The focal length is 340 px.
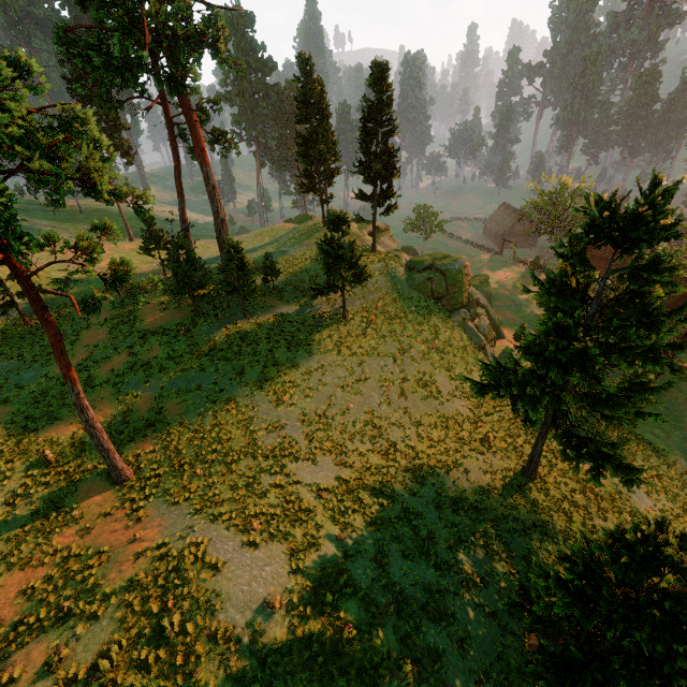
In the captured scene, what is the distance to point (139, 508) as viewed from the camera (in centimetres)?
1542

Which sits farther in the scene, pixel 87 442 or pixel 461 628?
pixel 87 442

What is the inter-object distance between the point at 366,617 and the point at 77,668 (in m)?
7.90

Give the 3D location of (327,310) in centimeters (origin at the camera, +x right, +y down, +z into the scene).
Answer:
(-133, -280, 2936)

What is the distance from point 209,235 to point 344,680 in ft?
247

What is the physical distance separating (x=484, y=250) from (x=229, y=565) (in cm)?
7763

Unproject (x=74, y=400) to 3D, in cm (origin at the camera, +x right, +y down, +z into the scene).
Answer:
(-1143, 244, 1460)

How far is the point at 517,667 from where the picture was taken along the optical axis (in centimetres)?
1162

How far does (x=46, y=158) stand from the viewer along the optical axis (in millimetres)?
10992

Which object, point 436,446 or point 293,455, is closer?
point 293,455

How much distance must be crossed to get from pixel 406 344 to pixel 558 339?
48.8 ft

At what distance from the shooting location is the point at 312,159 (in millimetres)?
36344

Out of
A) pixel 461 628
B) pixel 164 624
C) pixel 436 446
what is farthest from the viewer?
pixel 436 446

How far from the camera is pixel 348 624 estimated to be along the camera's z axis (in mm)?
10656

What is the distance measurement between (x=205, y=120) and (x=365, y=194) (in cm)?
1466

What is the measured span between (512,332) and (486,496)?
30574 mm

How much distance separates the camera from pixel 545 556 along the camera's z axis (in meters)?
16.5

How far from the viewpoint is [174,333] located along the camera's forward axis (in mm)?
25031

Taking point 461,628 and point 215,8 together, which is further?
point 215,8

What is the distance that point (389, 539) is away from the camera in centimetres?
1441

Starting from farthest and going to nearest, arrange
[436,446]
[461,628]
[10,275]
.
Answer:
[10,275], [436,446], [461,628]

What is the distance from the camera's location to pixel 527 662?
1176 cm

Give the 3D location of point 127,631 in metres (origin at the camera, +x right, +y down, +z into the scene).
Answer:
(-6.06, 8.08, 9.62)
